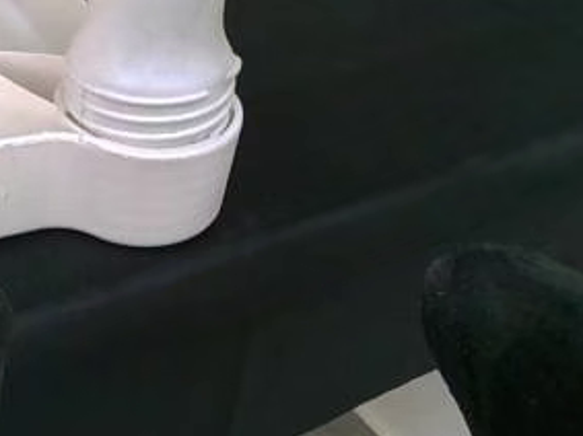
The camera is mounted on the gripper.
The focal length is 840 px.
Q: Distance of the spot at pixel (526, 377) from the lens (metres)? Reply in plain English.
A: The spot at pixel (526, 377) appears at a camera distance of 0.084 metres.
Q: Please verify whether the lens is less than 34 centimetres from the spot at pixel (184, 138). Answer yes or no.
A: Yes.
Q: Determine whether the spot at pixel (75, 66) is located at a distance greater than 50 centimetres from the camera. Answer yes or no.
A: No.
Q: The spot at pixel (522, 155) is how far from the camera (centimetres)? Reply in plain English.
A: The spot at pixel (522, 155) appears at a camera distance of 33.8 centimetres.
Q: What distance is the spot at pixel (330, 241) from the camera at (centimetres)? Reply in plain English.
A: In this image, the depth of the spot at pixel (330, 241) is roughly 27.5 centimetres.
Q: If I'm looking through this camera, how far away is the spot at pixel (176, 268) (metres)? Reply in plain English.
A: The camera sees the spot at pixel (176, 268) at a depth of 0.241 metres.
